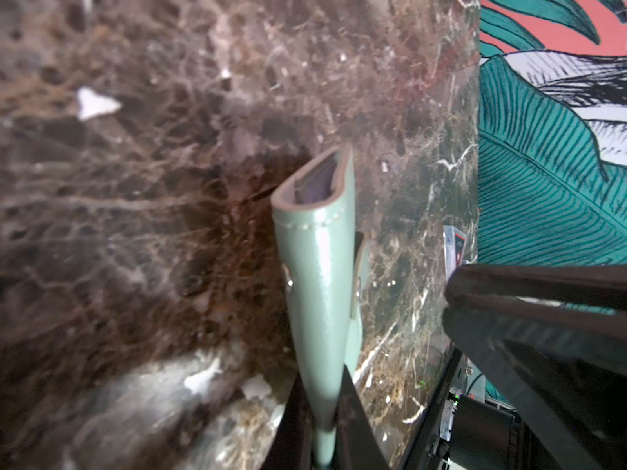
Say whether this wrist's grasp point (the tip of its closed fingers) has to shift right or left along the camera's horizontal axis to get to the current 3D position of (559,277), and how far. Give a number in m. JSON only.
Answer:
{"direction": "right", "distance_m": 0.081}

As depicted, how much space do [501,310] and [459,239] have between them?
0.244m

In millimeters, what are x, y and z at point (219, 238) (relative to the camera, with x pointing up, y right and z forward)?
(-1, -31, 90)

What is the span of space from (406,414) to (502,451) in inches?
4.20

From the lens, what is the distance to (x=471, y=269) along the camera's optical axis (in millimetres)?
100

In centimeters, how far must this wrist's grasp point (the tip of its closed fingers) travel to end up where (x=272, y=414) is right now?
3.4

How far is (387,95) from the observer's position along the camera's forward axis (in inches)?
6.73

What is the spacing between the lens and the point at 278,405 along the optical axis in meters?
0.115

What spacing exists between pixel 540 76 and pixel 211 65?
0.524 meters

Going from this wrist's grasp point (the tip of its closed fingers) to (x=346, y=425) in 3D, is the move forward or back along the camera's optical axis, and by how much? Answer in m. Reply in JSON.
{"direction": "back", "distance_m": 0.029}

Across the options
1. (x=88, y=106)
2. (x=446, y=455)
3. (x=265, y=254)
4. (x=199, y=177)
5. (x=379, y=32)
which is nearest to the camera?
(x=88, y=106)

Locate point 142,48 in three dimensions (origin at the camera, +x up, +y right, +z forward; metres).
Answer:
(0.046, -0.045, 0.069)

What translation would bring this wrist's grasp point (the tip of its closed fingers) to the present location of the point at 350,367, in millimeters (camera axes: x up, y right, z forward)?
(-8, 15, 25)

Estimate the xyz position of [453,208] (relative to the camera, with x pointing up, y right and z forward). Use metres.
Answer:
(0.030, 0.169, 0.310)

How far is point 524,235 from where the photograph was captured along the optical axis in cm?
45.8

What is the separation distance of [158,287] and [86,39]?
2.32 inches

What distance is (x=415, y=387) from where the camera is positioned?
0.804 feet

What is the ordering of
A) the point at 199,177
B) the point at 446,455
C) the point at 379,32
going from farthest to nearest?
the point at 446,455 → the point at 379,32 → the point at 199,177

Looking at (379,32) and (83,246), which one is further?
(379,32)

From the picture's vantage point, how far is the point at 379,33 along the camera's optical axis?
0.520 ft

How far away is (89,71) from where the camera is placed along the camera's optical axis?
62 millimetres

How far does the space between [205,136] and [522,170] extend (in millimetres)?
531

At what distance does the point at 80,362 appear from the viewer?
0.066m

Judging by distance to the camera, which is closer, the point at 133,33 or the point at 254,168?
the point at 133,33

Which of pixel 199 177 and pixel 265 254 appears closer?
pixel 199 177

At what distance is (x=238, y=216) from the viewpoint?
0.094m
